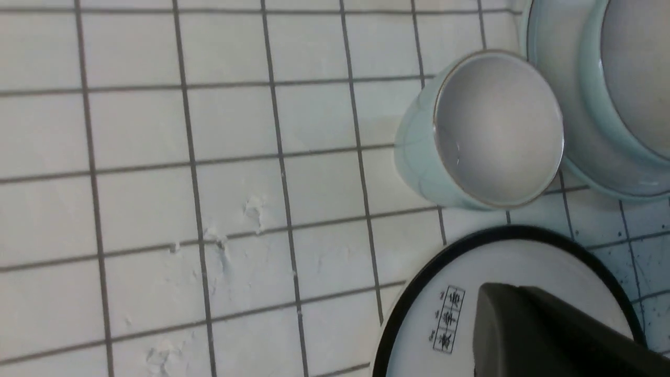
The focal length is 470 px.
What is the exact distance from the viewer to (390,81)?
0.288 metres

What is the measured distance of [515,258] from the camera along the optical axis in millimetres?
290

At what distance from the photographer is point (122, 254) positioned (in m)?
0.236

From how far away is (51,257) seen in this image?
0.227 metres

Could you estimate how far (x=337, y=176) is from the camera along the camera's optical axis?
0.273 metres

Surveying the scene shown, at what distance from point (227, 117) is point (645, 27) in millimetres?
260

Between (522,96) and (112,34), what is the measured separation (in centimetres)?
21.0

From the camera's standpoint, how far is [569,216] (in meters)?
0.318

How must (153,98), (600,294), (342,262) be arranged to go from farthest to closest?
(600,294) → (342,262) → (153,98)

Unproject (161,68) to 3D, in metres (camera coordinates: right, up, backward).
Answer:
(-0.092, 0.066, -0.249)

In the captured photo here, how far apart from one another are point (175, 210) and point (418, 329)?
150 millimetres

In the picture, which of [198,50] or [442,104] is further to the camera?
[198,50]

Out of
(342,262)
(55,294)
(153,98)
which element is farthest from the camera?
(342,262)

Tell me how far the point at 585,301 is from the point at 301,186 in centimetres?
19.6

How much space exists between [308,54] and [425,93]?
0.269 feet

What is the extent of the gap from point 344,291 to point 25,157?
0.572ft

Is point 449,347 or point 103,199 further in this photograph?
point 449,347

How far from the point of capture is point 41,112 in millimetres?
231

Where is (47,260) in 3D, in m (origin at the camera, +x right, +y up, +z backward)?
(-0.137, -0.032, -0.226)

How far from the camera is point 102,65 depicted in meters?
0.241

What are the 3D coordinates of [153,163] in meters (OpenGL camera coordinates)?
(-0.094, 0.016, -0.244)

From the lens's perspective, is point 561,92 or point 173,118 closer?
point 173,118

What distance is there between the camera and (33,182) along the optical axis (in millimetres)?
228
